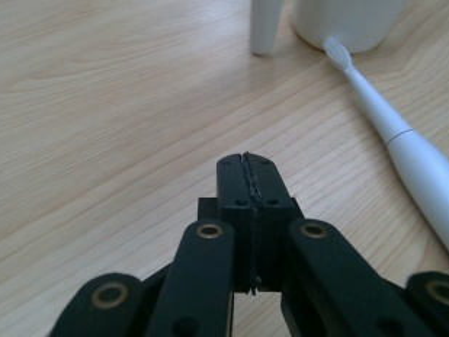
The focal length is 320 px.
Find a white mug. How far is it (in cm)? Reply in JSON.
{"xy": [350, 13], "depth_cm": 19.3}
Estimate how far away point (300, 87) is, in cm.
21.0
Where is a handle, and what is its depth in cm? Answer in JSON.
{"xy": [262, 34], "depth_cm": 20.7}
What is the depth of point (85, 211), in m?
0.171
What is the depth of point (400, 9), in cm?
20.1
